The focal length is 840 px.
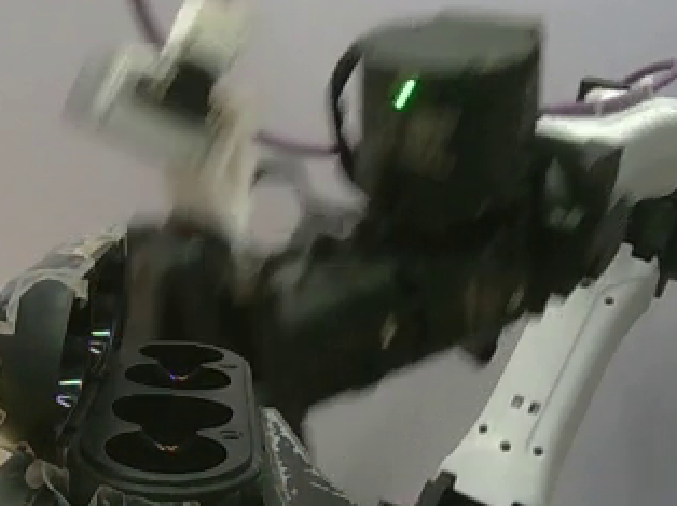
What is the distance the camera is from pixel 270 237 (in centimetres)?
80.8

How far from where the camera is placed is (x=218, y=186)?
0.257 metres

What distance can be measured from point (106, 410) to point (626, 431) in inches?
29.20

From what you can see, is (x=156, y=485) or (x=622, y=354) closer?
(x=156, y=485)

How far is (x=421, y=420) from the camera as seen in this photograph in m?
0.821

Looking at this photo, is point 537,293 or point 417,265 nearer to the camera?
point 417,265

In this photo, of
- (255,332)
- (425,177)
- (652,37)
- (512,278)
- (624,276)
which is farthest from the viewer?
(652,37)

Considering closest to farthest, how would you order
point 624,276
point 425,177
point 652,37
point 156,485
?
point 156,485
point 425,177
point 624,276
point 652,37

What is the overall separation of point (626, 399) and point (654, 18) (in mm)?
326

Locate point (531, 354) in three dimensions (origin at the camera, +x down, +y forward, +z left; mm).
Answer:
(63, 539, -117)

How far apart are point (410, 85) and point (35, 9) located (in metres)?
0.663

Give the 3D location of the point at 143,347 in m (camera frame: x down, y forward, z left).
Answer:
(0.016, 0.141, 0.034)

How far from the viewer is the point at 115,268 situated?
131 mm

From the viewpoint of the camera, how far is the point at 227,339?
256 millimetres

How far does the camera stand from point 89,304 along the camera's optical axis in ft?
0.376

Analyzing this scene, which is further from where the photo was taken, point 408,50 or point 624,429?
point 624,429

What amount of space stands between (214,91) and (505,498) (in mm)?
336

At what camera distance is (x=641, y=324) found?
772 millimetres

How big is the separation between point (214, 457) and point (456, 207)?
187mm

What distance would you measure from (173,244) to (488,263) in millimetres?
116

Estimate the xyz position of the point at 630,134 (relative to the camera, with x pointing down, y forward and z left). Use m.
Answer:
(-0.060, 0.455, -0.147)

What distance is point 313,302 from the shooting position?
0.272 metres

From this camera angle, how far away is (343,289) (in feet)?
0.916
